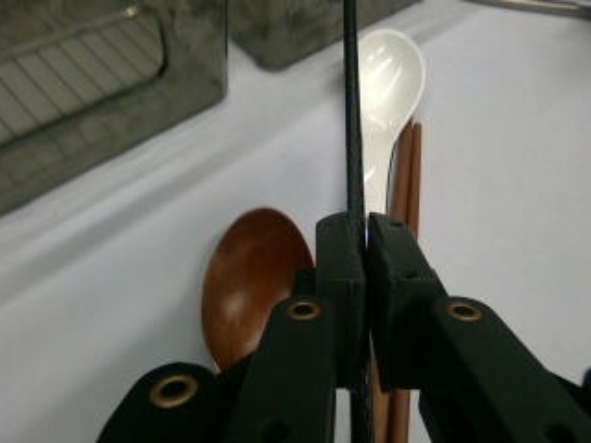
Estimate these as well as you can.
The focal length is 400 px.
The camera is one hundred fifty-three millimetres above the tabletop.
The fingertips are fifty-six millimetres off the tabletop.
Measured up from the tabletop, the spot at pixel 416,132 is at zero millimetres.
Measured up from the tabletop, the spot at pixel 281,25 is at twenty-eight millimetres.
